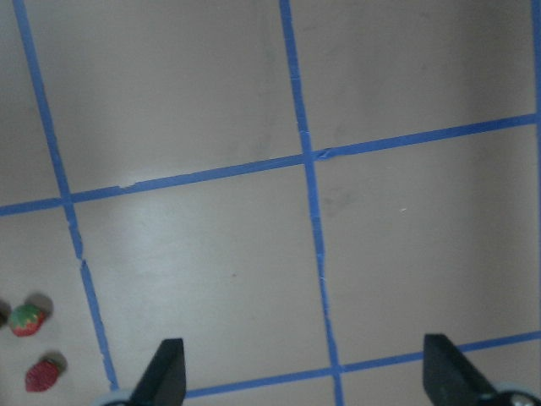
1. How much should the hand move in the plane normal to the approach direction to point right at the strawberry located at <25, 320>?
It's 26.1 cm to the left and 8.3 cm down.
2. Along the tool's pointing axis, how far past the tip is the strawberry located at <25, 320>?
Estimated 22.2 cm.
